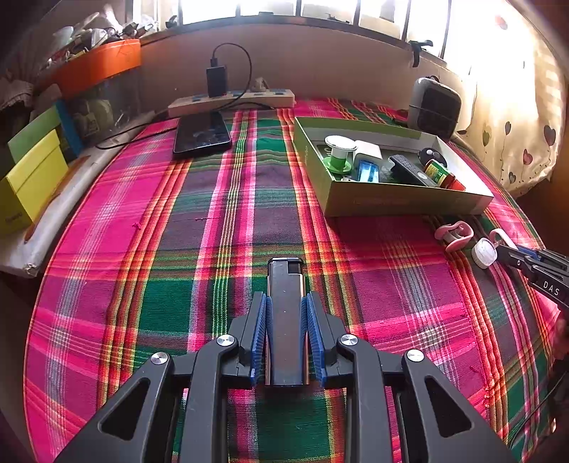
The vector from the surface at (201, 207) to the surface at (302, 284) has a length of 114 mm.
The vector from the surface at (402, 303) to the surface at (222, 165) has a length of 216 mm.
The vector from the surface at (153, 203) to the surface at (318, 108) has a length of 363 mm.
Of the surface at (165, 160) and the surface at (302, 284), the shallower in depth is the surface at (302, 284).
